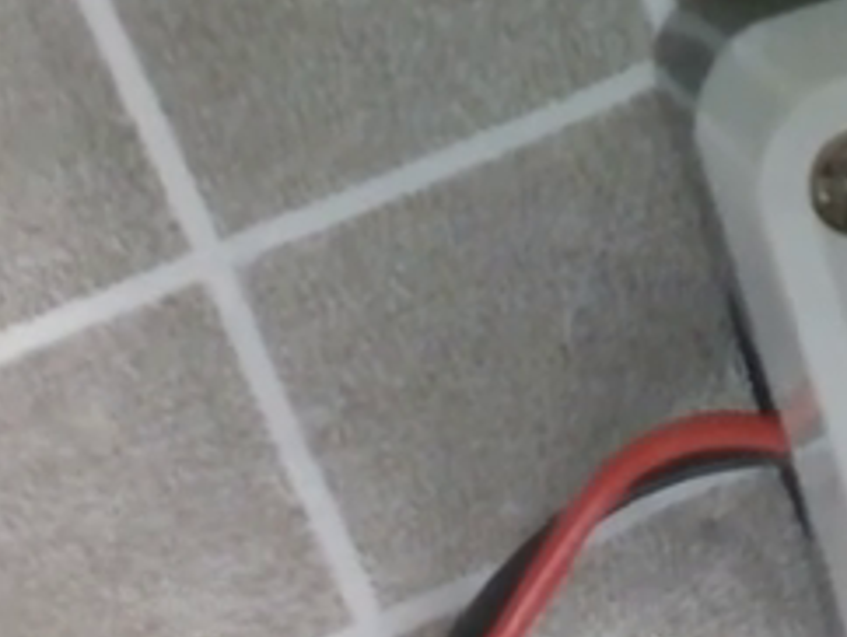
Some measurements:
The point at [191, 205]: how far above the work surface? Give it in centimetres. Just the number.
0.0
